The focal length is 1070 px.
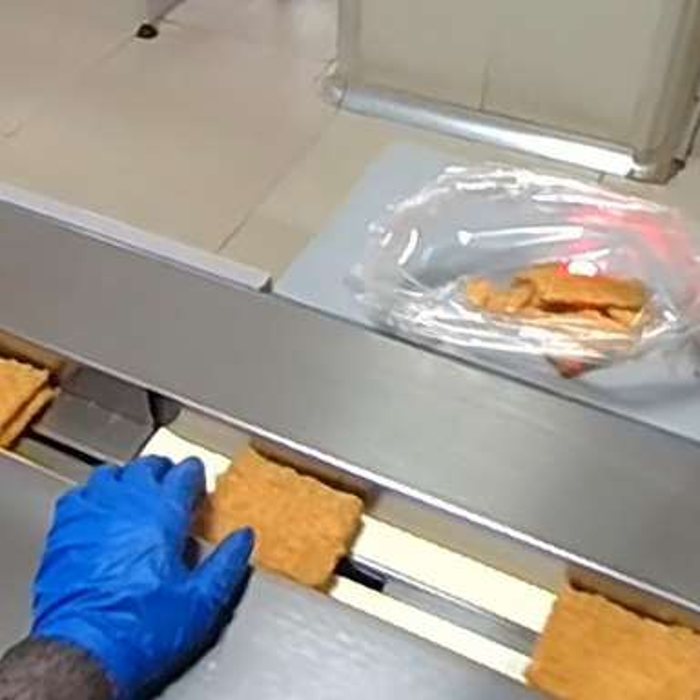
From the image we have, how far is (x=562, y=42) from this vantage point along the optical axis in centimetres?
217.3

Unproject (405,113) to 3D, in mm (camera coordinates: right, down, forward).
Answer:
(129, -545, 2438)

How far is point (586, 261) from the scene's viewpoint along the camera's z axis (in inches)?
34.36

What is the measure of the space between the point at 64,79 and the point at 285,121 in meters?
0.618

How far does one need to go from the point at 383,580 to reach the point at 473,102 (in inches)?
71.60

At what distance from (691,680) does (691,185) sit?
1.828 meters

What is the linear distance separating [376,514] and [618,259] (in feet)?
1.038

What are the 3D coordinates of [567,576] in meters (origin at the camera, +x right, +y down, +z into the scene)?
(0.131, 0.135, 0.676)

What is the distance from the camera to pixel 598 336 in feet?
2.470

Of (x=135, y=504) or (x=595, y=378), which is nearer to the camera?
(x=135, y=504)

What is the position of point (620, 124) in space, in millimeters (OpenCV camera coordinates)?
(562, -468, 2212)

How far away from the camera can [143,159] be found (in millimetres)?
2790

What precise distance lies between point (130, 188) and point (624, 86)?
4.317 ft

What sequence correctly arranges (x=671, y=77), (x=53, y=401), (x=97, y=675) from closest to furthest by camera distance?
(x=97, y=675) < (x=53, y=401) < (x=671, y=77)

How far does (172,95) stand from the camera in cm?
276.2

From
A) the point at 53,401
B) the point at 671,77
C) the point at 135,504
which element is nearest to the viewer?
the point at 135,504

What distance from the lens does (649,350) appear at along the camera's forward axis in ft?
2.639

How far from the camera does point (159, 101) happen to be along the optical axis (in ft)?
9.023

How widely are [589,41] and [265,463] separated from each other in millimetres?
1679

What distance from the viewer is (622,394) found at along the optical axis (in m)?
0.818

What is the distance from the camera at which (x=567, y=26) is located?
214.4 cm

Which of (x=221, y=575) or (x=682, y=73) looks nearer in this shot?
(x=221, y=575)
